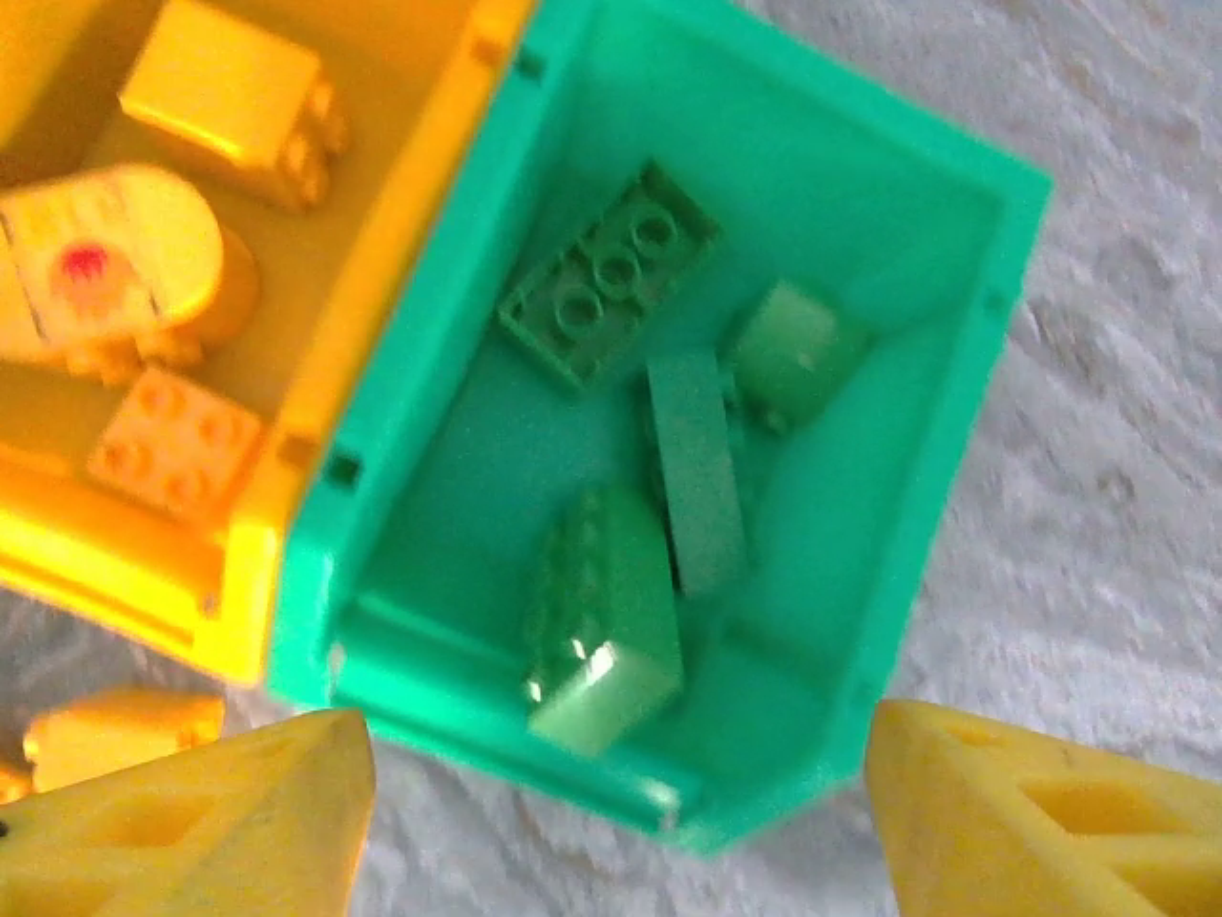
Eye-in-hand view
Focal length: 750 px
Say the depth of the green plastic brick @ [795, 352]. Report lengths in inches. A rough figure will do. 8 inches
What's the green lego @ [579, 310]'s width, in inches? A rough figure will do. 1 inch
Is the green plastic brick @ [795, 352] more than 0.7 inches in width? Yep
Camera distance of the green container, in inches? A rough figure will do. 7 inches
